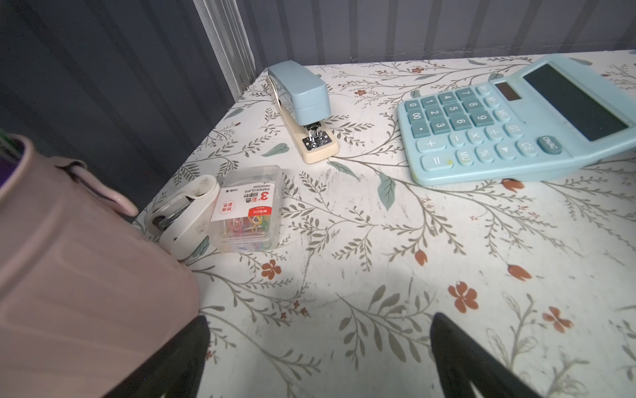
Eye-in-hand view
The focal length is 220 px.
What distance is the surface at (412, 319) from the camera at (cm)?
Approx. 13.4 centimeters.
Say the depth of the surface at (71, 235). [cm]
Approx. 8.7 centimeters.
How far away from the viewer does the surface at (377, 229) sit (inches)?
Approx. 6.9 inches.
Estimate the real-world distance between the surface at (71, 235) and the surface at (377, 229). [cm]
Approx. 16.8 centimeters.
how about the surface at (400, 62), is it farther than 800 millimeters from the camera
Nope.
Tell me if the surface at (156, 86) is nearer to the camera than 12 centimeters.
Nope.
